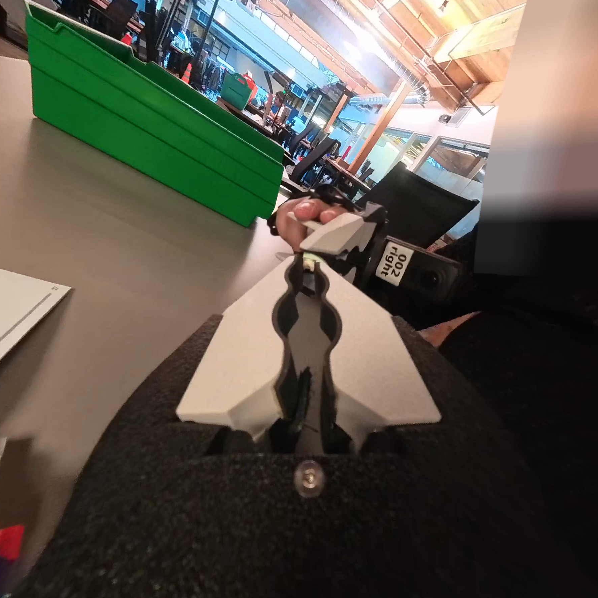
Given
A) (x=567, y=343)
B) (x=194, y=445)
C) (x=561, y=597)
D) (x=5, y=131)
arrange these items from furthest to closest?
(x=5, y=131), (x=567, y=343), (x=194, y=445), (x=561, y=597)

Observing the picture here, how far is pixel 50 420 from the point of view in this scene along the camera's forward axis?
121 mm

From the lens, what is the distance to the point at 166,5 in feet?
13.593

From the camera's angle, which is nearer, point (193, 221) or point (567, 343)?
point (567, 343)

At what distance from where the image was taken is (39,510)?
10.1 cm

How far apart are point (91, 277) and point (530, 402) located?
35.0 centimetres

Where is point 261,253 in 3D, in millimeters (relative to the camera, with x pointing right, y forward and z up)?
(-49, 361, 61)

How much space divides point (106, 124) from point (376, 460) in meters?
0.420

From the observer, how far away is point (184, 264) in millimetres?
251

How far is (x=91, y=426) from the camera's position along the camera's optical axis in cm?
12.6

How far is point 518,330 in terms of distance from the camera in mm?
268

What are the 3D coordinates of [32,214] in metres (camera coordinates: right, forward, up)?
(-0.193, 0.201, 0.062)

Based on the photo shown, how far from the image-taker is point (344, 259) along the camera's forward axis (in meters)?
0.241

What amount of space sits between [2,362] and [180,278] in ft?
0.395

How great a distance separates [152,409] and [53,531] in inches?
3.14

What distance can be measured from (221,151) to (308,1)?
630.0cm

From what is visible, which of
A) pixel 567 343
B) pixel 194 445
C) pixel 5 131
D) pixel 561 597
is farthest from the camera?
pixel 5 131

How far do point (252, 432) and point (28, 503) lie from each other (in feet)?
0.317

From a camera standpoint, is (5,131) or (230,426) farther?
(5,131)

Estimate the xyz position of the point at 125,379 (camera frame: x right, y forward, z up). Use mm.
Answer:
(-93, 149, -43)

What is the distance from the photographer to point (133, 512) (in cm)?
4.7

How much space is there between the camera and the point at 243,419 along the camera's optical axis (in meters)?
0.066

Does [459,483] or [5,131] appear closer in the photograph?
[459,483]
